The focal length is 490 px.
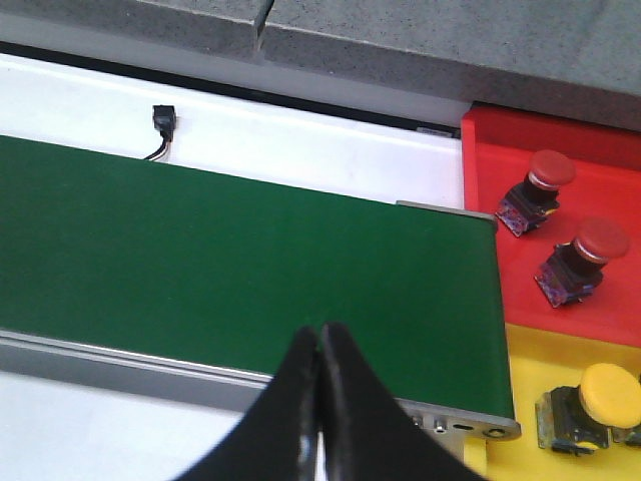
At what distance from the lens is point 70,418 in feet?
1.074

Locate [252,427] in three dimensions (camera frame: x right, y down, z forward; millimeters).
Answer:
(-9, 29, 73)

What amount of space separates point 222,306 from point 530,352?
0.236 m

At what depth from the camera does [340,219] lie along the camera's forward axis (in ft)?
1.182

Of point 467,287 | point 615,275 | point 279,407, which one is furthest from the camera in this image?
point 615,275

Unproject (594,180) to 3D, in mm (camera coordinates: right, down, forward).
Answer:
(285, -49, 513)

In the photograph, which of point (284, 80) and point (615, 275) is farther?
point (284, 80)

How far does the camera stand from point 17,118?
0.487 m

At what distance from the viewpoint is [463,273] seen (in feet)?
1.129

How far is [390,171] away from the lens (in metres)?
0.494

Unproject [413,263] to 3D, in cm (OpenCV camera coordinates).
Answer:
(6.7, 2.4, 34.5)

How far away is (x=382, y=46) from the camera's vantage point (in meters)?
0.461

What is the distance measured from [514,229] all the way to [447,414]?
225 millimetres

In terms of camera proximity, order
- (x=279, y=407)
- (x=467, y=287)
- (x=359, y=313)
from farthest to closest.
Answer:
(x=467, y=287), (x=359, y=313), (x=279, y=407)

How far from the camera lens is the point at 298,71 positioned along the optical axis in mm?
507

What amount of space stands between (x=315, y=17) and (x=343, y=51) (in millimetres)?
45

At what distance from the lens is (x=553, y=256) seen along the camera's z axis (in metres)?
0.402

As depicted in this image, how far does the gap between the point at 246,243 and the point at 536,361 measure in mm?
238

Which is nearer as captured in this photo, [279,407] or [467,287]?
[279,407]

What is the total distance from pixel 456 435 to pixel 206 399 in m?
0.159

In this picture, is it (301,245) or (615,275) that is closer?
(301,245)

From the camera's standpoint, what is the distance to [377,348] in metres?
0.304

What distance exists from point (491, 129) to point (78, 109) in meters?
0.423
